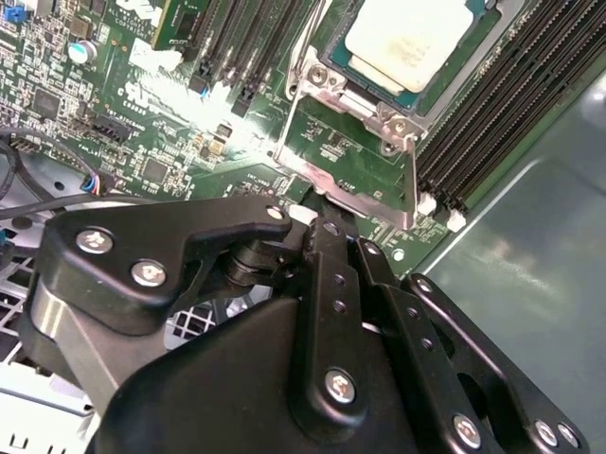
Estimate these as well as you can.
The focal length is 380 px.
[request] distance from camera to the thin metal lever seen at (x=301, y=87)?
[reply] 17.2 centimetres
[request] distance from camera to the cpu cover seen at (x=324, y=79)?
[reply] 16.9 centimetres
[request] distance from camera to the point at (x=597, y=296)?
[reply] 13.4 centimetres
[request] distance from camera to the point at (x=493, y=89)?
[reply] 17.5 centimetres
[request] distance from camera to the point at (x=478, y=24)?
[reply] 16.0 centimetres
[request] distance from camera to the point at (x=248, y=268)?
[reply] 11.0 centimetres
